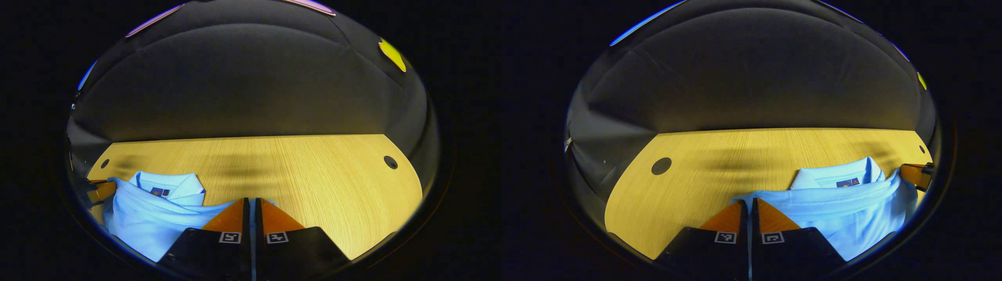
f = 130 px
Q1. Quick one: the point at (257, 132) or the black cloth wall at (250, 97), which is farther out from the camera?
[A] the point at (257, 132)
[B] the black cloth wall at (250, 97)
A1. A

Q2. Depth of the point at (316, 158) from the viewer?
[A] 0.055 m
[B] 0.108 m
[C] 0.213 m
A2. C

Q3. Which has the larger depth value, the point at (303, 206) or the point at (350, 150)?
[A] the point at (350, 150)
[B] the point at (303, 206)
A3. A

